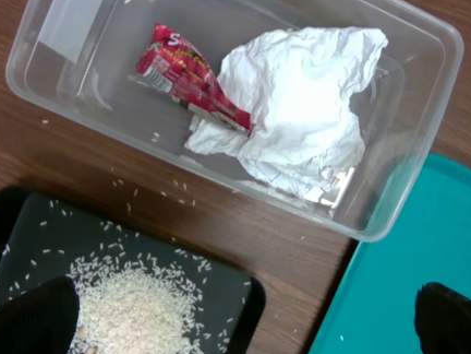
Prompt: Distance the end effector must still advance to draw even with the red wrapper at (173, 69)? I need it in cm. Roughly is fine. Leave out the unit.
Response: 28

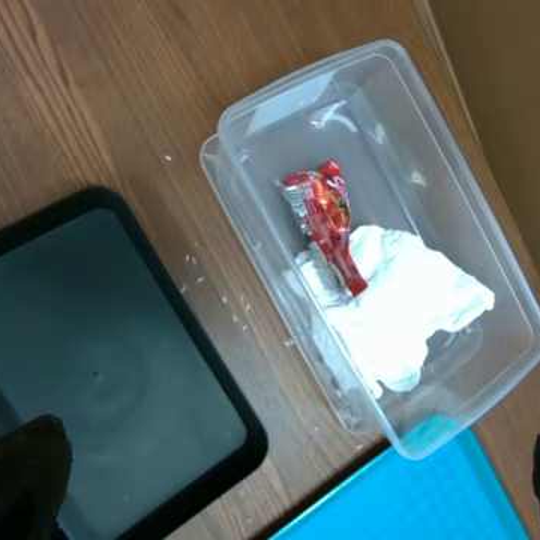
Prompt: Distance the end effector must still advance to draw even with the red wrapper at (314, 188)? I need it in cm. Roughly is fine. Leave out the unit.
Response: 39

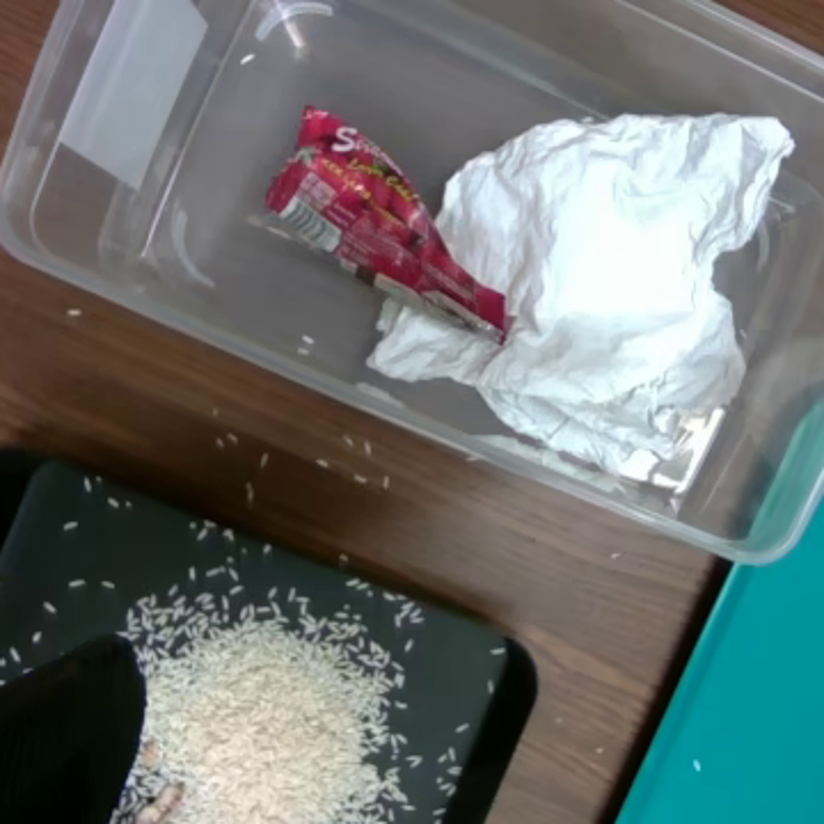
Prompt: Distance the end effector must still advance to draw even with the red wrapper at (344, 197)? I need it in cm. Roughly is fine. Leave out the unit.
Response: 28

